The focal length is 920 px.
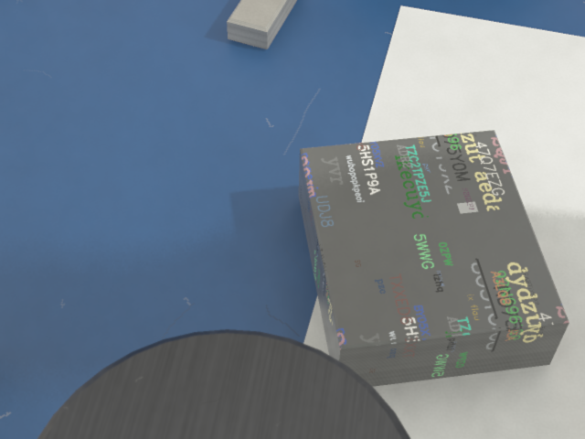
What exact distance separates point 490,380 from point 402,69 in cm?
15.1

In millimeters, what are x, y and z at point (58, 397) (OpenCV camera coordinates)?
(-75, 57, 296)

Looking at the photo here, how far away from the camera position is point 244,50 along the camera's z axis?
15.81 inches

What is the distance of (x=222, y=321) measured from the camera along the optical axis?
0.315 meters

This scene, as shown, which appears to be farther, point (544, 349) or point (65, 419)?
point (544, 349)

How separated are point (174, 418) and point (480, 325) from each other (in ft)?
0.499

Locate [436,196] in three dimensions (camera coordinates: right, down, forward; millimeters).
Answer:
(49, -8, 314)

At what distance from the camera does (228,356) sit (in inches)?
6.23

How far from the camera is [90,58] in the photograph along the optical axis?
39.7 centimetres

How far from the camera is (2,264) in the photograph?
328 millimetres

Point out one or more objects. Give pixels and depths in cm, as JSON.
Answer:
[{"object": "box", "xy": [426, 259], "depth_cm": 29.7}]

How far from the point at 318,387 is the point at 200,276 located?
176mm

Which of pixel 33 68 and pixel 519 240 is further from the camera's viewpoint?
pixel 33 68

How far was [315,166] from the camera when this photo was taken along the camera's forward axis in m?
0.321

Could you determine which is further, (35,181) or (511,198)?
(35,181)

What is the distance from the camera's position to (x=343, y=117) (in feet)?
1.236

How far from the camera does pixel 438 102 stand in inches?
15.04
